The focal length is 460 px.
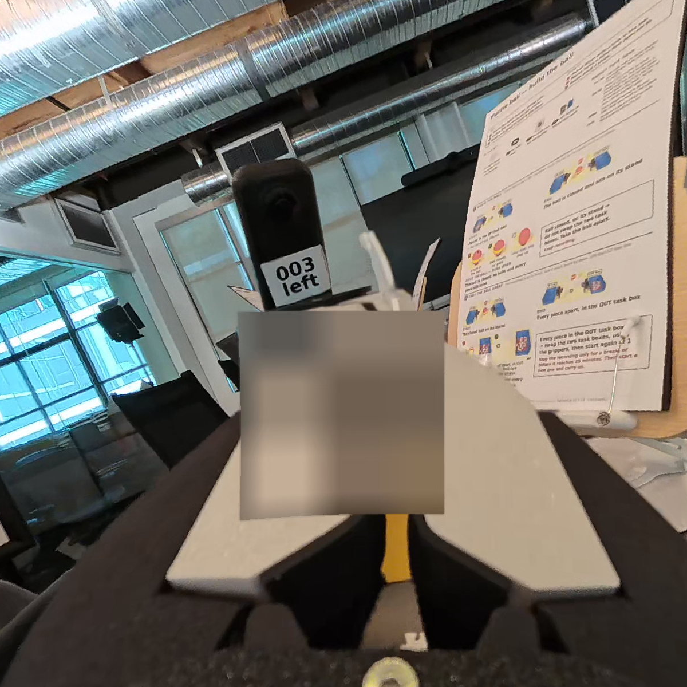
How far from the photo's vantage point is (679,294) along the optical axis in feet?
1.109

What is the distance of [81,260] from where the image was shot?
454.6 centimetres

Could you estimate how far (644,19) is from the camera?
1.442ft

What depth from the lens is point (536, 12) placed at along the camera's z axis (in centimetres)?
425.1

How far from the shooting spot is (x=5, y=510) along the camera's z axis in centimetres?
75.1

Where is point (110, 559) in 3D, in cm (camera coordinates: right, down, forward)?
(-3.2, 3.1, 6.9)

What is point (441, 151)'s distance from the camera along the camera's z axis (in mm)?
4891

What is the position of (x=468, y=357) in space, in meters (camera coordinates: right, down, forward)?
(0.031, 0.004, 0.108)

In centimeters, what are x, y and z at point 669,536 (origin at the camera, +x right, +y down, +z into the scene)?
(5.0, 3.0, 6.2)

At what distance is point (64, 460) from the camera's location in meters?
4.308

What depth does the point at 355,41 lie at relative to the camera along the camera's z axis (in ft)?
10.896

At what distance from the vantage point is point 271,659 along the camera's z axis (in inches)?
1.99
